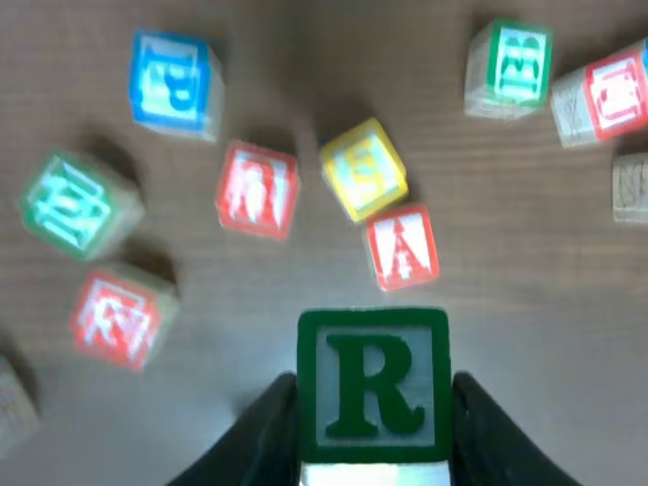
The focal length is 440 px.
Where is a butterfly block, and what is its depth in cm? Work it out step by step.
Position in the image: (81, 203)
Endpoints: (55, 248), (105, 166)
Size in the image = √((105 − 55)² + (248 − 166)²) = 96 px
True size ≈ 4.3 cm
Depth = focal length × true size ÷ size in the image = 440 × 4.3 ÷ 96 = 19.7 cm
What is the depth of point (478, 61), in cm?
21.4
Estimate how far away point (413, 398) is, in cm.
8.6
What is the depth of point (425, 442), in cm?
8.3
